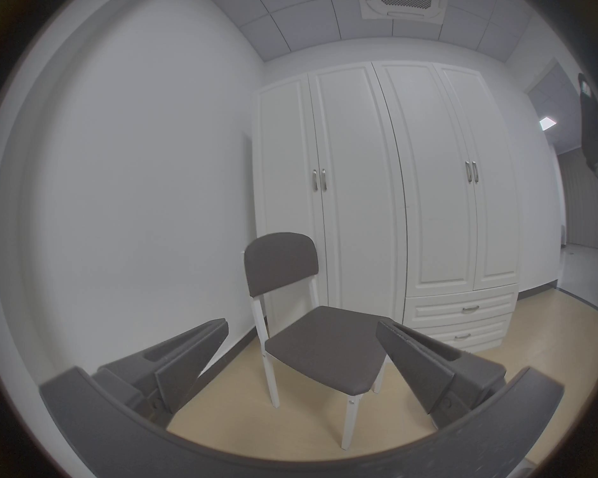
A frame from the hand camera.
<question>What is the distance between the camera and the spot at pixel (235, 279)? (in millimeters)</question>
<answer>Around 1041 mm.</answer>
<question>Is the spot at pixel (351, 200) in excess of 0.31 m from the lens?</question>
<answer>yes</answer>
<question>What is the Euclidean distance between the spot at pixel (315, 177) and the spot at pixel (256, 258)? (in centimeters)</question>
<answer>It's about 51.3 cm.</answer>
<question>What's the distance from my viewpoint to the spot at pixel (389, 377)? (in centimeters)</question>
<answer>About 64.6 cm.</answer>
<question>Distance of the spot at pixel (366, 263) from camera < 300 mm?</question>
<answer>no</answer>
